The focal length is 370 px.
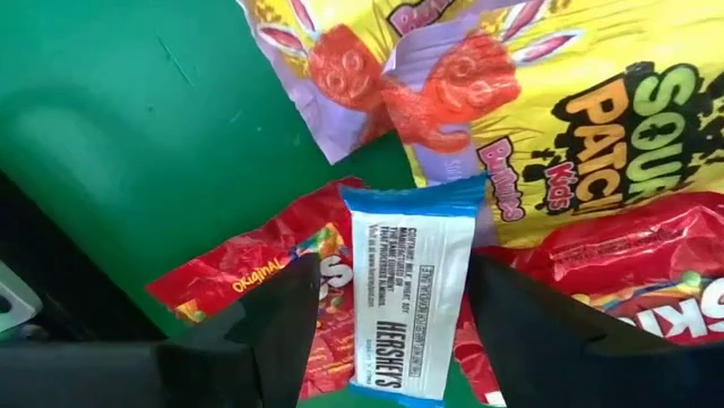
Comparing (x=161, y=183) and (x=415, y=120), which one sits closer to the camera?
(x=415, y=120)

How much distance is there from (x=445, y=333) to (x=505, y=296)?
0.026m

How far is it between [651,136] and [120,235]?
145 millimetres

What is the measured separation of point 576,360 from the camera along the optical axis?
0.199 feet

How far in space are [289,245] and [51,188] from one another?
77 mm

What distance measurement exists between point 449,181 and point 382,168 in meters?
0.019

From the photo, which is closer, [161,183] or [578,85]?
[578,85]

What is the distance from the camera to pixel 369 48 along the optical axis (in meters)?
0.070

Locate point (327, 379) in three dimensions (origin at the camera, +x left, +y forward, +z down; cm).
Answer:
(1.2, 12.2, 5.7)

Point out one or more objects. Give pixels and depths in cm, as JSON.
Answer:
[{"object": "yellow Sour Patch packet", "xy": [612, 125], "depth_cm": 7.1}]

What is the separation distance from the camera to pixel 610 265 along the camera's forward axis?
0.295 feet

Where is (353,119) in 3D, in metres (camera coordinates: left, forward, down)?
(0.002, 0.080, -0.019)

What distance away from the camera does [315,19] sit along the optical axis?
68 mm

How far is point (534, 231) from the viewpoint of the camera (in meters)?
0.091

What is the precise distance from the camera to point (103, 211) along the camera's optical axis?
0.113 meters

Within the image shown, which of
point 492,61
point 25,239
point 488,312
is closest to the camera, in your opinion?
point 492,61

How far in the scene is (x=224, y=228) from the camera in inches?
4.35

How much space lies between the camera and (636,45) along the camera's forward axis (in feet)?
0.212
